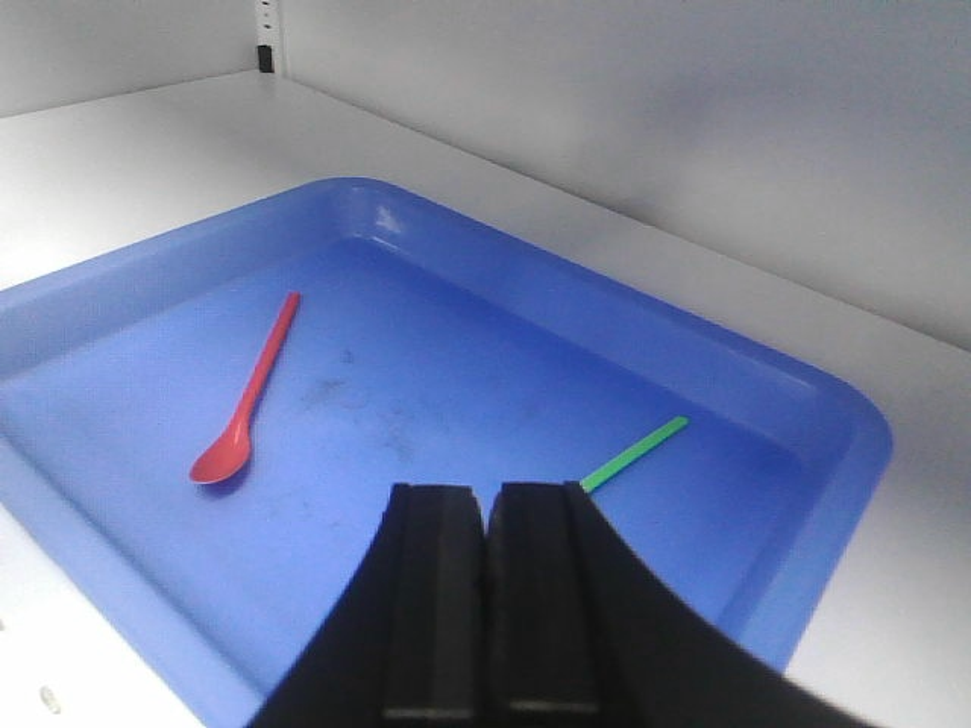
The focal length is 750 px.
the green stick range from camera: 0.292 m
